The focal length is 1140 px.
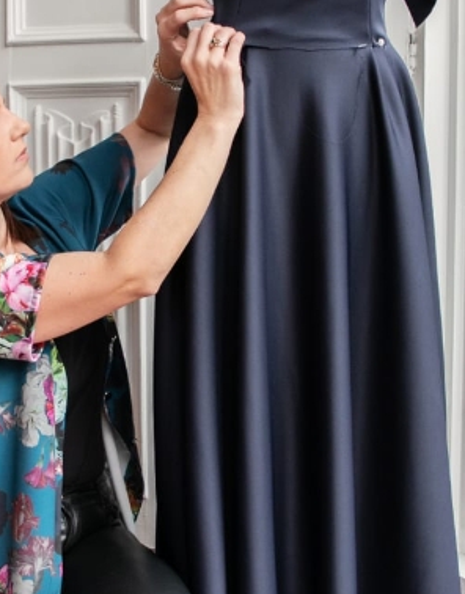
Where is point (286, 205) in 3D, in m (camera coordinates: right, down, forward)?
(0.07, -0.12, 1.54)

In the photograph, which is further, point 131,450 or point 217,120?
point 131,450

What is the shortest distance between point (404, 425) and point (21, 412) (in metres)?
0.51

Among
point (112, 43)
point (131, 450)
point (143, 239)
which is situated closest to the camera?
point (143, 239)

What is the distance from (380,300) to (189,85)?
40cm

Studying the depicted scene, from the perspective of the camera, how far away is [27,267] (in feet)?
4.71

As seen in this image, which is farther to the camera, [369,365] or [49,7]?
[49,7]

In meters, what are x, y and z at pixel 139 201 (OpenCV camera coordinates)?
(-0.20, -0.21, 2.49)

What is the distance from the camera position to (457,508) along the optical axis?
7.34 feet

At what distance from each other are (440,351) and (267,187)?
1.05ft

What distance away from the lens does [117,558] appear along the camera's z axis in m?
1.57

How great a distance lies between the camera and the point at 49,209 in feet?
5.73

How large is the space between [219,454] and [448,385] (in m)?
0.81

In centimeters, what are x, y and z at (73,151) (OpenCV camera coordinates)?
(-36, -33, 259)

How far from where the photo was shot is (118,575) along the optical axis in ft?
5.02

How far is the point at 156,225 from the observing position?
4.66ft

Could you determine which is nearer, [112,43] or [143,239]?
[143,239]

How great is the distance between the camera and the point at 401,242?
151cm

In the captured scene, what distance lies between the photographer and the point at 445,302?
2233 mm

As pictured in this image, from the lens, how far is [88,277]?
4.67 feet

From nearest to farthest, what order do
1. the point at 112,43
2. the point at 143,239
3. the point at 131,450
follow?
the point at 143,239
the point at 131,450
the point at 112,43

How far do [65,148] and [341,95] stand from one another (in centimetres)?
119

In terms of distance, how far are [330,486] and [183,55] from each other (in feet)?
1.97
